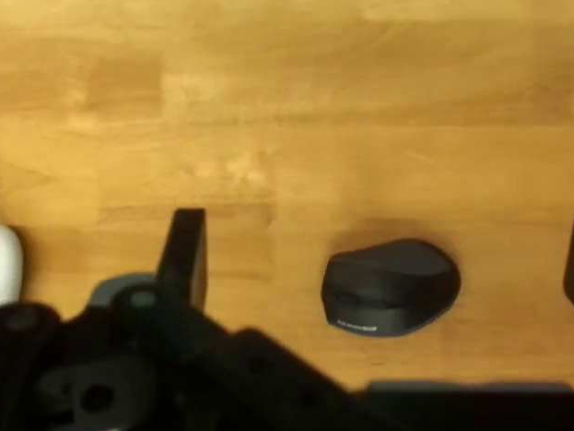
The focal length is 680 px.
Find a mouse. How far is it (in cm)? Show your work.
Location: (390, 281)
Edge pixels: (323, 305), (460, 274)
Size in the image = sqrt((460 - 323)^2 + (305 - 274)^2) = 140 px
Actual size ≈ 10.4 cm
Distance = focal length * actual size / size in the image = 680 * 10.4 / 140 = 50.5 cm
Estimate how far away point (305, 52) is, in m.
0.49
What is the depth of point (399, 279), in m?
0.49
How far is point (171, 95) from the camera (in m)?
0.50
